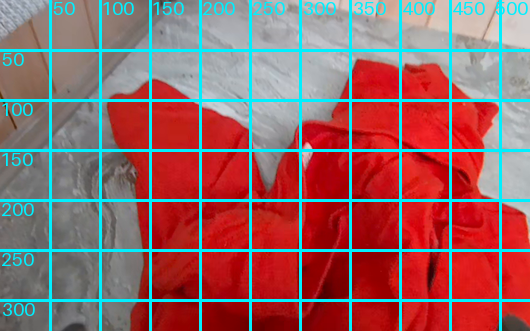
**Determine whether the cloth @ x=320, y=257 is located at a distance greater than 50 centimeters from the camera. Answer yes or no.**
No.

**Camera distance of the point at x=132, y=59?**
Roughly 40.7 centimeters.

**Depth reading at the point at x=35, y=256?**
The depth is 27.9 centimeters.

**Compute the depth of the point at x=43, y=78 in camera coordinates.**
I'd say 42.0 centimeters.

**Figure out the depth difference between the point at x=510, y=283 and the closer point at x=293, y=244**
About 3.5 centimeters further away.

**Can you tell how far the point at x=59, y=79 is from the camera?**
Around 43.9 centimeters.

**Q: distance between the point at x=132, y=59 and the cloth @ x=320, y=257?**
Looks like 27.6 centimeters.

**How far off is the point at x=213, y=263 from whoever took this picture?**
Estimated at 19.9 centimeters.

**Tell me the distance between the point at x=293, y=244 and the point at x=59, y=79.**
Just about 35.2 centimeters.

